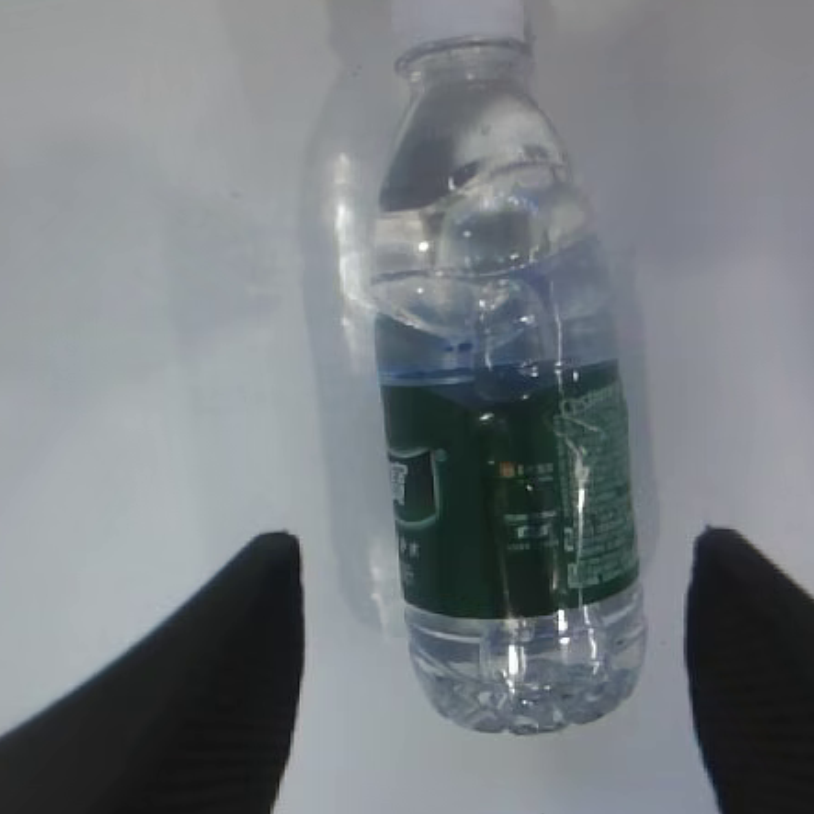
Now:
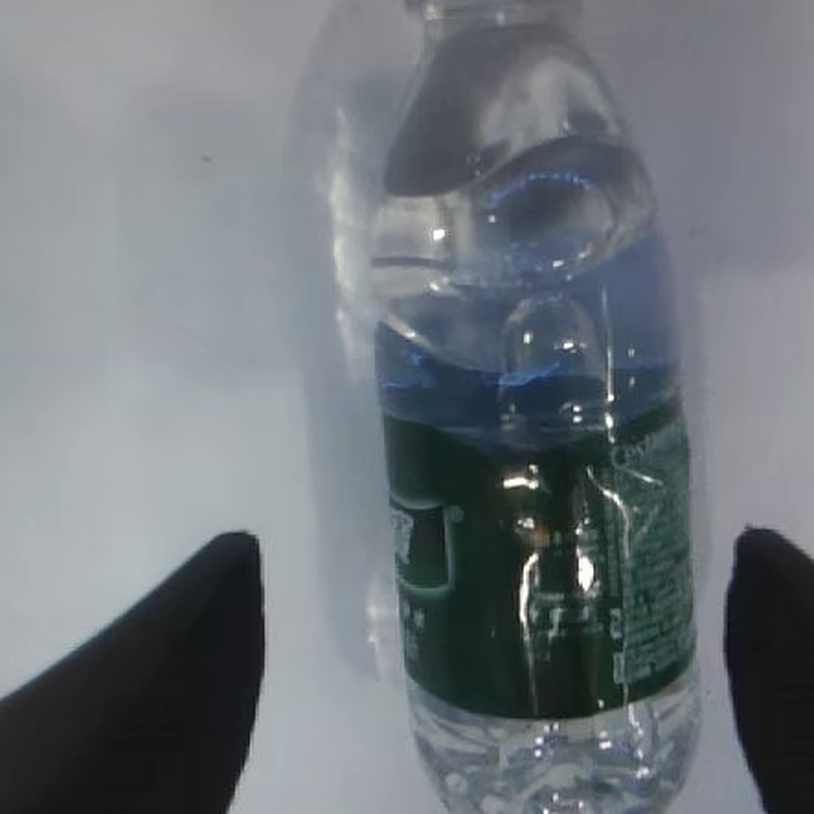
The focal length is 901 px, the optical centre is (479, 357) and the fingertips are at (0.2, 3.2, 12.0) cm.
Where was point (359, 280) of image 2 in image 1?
[360, 288]
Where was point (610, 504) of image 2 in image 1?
[562, 443]
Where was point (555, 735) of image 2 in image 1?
[524, 630]
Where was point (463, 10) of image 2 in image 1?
[440, 69]
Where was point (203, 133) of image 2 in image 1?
[232, 169]
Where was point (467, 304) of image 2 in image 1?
[446, 288]
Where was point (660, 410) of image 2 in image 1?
[599, 373]
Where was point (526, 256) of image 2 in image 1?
[490, 250]
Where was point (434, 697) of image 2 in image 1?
[426, 611]
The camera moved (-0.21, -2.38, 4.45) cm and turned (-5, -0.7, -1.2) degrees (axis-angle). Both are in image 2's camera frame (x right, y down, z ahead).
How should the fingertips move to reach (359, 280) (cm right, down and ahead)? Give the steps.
In image 1: (360, 288)
Lens distortion: small
Without the rotation = (360, 288) rotated by (5, 0.7, 1.2) degrees = (372, 206)
Shift in y = 206 - 280 = -74 px
Pixels from centre = 206 - 357 = -151 px
Depth = (focal length * move down - pixels from centre * move ahead) / shift = (901 * (-2.38) - (-151) * 4.45) / (-74) = (-2144.38 - (-671.95)) / (-74) = -1472.43 / (-74) = 19.9 cm
Right of the camera = (x - centre x) * depth / focal length = (359 - 479) * 19.9 / 901 = -2.7 cm
Down from the camera = (y - centre y) * depth / focal length = (280 - 357) * 19.9 / 901 = -1.7 cm
From the fingertips = (right, down, depth) - fingertips = (-2.7, -1.7, 19.9) - (0.2, 3.2, 12.0) = (-2.9, -4.9, 7.9) cm
Between the fingers? no
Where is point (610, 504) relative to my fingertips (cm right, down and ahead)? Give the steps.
In image 1: (562, 443)
Lens distortion: small
Without the rotation = (562, 443) rotated by (5, 0.7, 1.2) degrees = (572, 366)
Shift in y = 366 - 504 = -138 px
Pixels from centre = 366 - 357 = 9 px
Depth = (focal length * move down - pixels from centre * move ahead) / shift = (901 * (-2.38) - 9 * 4.45) / (-138) = (-2144.38 - 40.05) / (-138) = -2184.43 / (-138) = 15.8 cm
Right of the camera = (x - centre x) * depth / focal length = (610 - 479) * 15.8 / 901 = 2.3 cm
Down from the camera = (y - centre y) * depth / focal length = (504 - 357) * 15.8 / 901 = 2.6 cm
From the fingertips = (right, down, depth) - fingertips = (2.3, 2.6, 15.8) - (0.2, 3.2, 12.0) = (2.1, -0.6, 3.8) cm
Between the fingers? no
